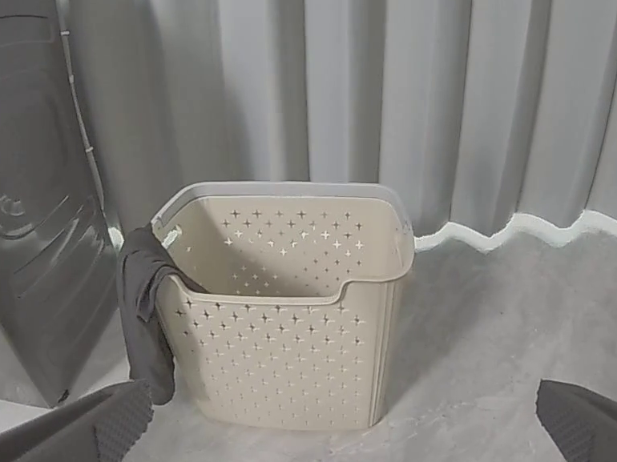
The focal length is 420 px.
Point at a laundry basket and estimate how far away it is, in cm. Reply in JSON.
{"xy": [285, 348], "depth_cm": 54.9}
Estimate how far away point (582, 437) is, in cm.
7.8
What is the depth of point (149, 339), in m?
0.489
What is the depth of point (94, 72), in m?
0.901
